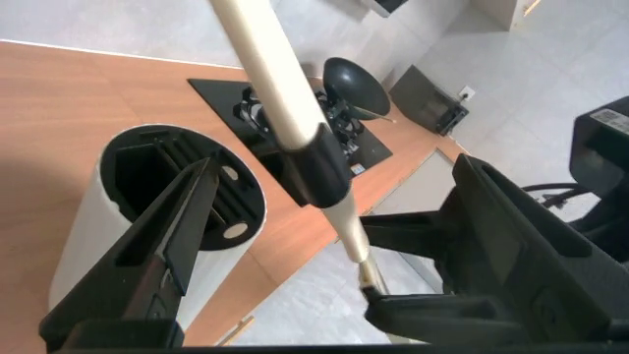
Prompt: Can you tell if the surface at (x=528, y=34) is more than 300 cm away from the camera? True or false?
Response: False

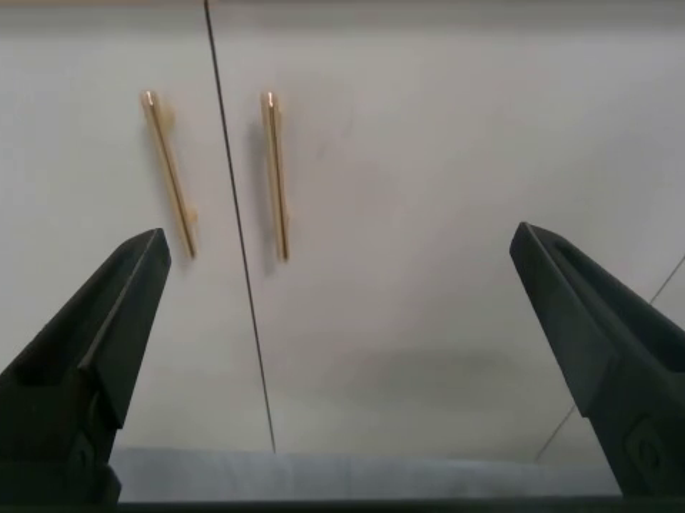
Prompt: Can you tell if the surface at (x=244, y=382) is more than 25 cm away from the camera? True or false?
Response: True

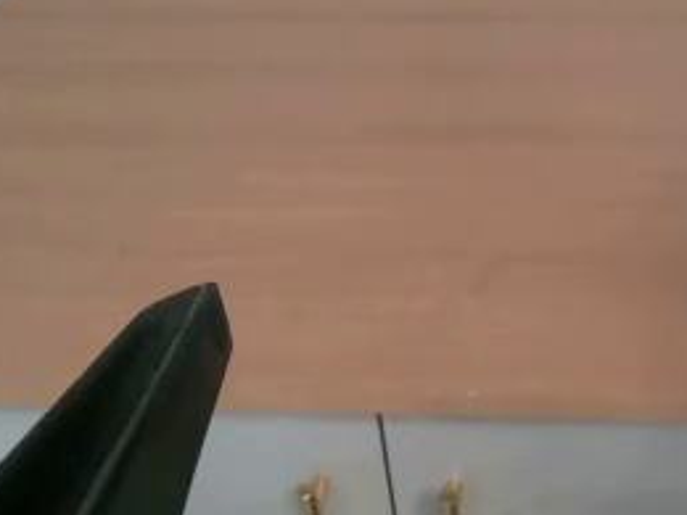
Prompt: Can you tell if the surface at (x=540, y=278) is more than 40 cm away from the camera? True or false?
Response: True

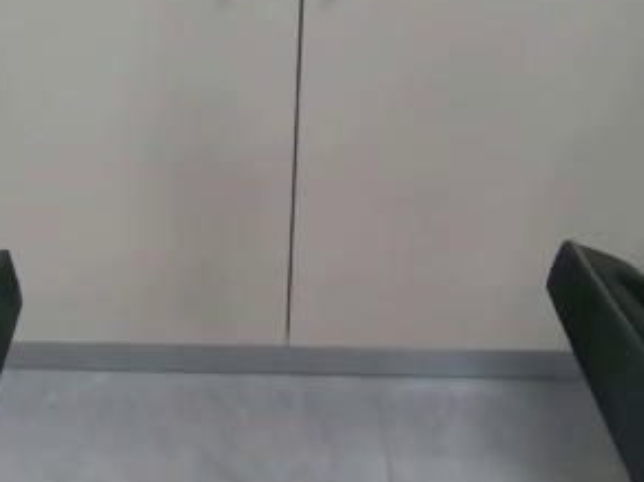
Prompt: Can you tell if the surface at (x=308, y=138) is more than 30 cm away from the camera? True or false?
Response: True

